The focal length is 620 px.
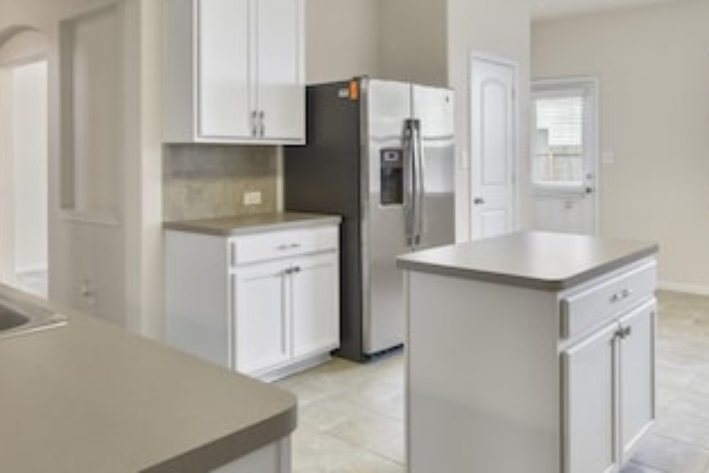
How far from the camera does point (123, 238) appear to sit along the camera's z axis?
3.87 m

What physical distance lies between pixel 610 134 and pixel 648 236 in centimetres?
105

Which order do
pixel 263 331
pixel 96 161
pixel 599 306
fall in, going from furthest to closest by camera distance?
1. pixel 96 161
2. pixel 263 331
3. pixel 599 306

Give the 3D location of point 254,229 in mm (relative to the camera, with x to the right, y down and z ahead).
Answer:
(-500, -56, 3418)

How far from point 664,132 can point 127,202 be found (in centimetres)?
449

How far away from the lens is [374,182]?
376cm

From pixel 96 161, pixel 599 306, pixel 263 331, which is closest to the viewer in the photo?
pixel 599 306

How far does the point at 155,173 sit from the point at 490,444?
248 centimetres

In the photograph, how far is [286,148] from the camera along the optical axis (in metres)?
4.29

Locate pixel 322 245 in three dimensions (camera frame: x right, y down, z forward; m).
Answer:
(-0.16, 0.04, 3.81)

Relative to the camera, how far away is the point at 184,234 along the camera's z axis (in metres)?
3.63

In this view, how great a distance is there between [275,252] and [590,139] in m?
3.74

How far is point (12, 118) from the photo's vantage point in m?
5.80

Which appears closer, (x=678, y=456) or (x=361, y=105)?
(x=678, y=456)

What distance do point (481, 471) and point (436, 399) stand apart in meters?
0.27

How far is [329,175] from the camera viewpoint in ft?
13.0

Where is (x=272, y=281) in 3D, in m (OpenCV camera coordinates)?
(-0.42, 0.23, 3.57)

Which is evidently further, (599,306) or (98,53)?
(98,53)

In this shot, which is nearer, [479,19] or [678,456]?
[678,456]

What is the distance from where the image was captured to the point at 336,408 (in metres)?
3.28

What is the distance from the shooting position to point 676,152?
5254mm

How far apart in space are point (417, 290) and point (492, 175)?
2869 mm

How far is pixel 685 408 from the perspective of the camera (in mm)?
3009
